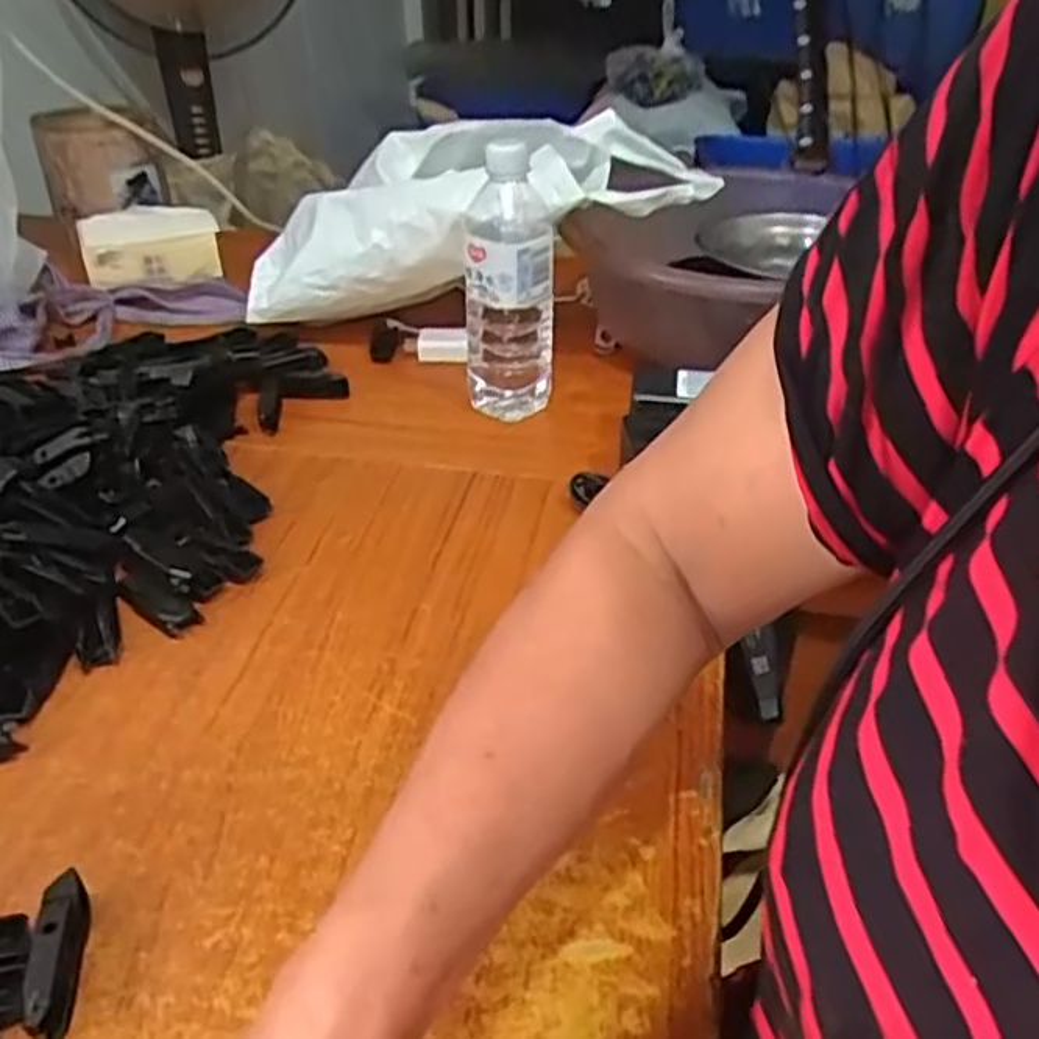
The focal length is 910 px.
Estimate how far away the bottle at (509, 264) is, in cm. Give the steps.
Edges: (509, 141), (509, 422)
Actual size ≈ 22.3 cm
Size in pixels = 422 - 141 = 281 px
Distance from the camera = focal length * actual size / size in pixels = 910 * 22.3 / 281 = 72.2 cm
